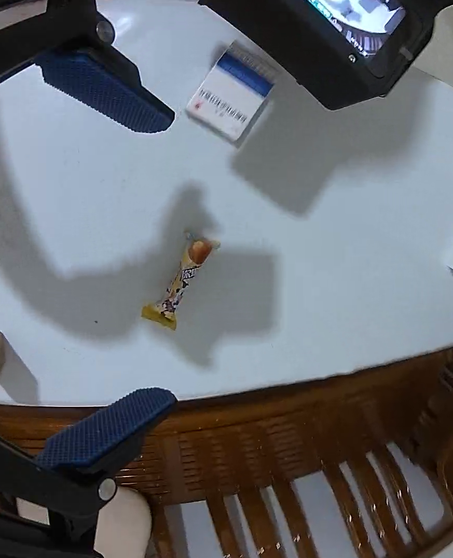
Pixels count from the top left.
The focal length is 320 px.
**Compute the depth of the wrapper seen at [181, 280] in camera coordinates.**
Close to 0.314 m.

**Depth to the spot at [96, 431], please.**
Estimated at 0.085 m.

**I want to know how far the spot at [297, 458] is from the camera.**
It's about 0.970 m away.

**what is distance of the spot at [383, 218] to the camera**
That's 0.375 m.

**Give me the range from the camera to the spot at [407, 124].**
Roughly 0.327 m from the viewpoint.

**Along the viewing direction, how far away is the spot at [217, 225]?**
Around 0.326 m.

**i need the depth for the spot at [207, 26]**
It's 0.238 m away.

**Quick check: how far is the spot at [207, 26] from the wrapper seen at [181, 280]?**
Straight line: 0.256 m.

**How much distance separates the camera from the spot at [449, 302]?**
Estimated at 0.486 m.

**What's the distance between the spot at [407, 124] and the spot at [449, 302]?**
Close to 0.345 m.

